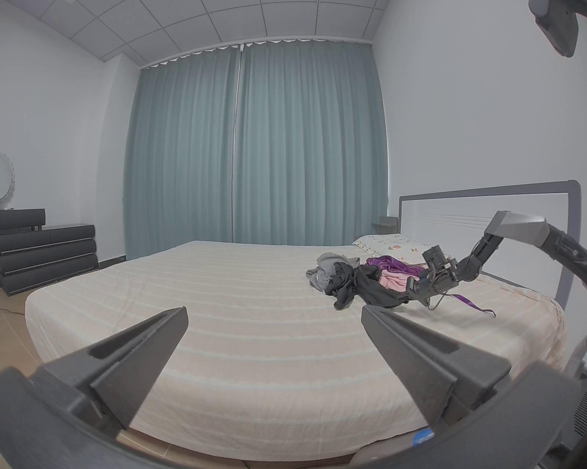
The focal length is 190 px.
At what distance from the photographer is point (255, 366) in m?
0.357

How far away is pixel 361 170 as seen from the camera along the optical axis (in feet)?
6.331

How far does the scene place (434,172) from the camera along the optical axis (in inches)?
46.15

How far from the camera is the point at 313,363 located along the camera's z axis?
0.375m

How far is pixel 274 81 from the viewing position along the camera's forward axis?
5.808 feet

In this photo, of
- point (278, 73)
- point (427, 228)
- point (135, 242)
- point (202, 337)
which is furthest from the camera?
point (135, 242)

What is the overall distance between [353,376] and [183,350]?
379 millimetres

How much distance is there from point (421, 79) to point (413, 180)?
2.755 feet

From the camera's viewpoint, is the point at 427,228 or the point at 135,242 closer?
the point at 427,228

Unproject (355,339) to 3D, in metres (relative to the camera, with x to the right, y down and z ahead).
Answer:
(0.164, 0.274, 0.459)

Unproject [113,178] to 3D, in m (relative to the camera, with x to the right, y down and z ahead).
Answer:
(-2.293, -0.683, 1.730)

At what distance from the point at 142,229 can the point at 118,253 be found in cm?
52.8

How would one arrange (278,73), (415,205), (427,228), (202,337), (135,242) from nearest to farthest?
(202,337) < (427,228) < (415,205) < (278,73) < (135,242)

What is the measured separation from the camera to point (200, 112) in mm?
1812

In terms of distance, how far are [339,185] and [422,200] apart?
856 millimetres

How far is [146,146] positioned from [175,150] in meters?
0.492

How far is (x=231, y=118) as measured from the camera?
1.833 m

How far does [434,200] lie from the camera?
3.886 feet

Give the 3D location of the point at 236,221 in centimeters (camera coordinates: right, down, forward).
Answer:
(-61.5, -13.8, 199.8)

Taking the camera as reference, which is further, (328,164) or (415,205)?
(328,164)

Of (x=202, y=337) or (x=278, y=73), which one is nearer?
(x=202, y=337)

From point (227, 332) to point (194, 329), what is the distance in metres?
0.095

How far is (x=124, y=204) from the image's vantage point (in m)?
1.963
